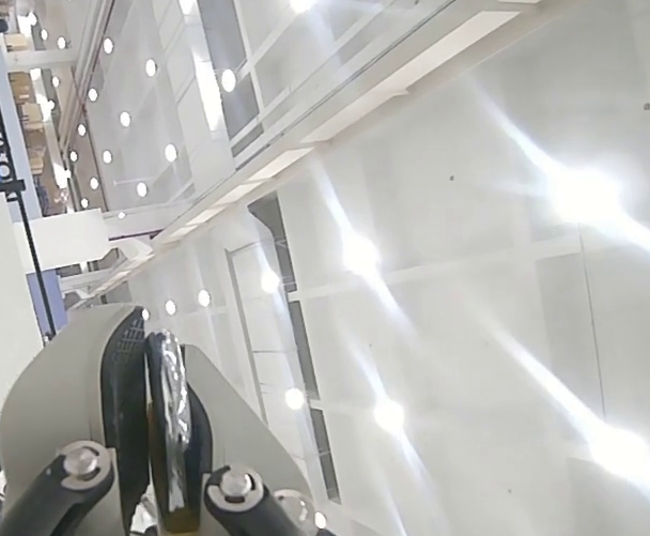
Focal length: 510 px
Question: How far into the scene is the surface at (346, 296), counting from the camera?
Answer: It's roughly 5.398 metres from the lens.

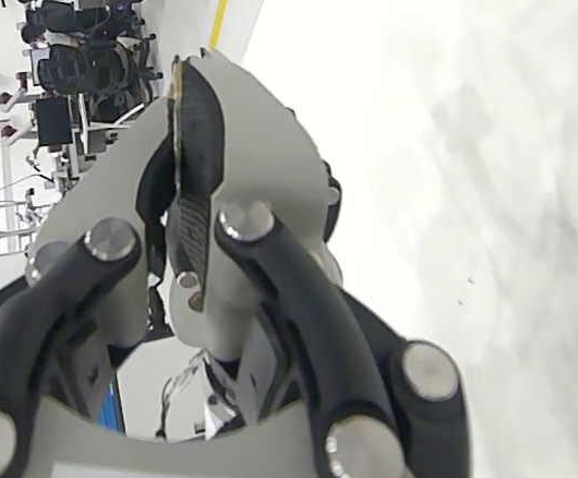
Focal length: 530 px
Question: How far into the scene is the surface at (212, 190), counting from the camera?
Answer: It's roughly 0.103 metres from the lens.

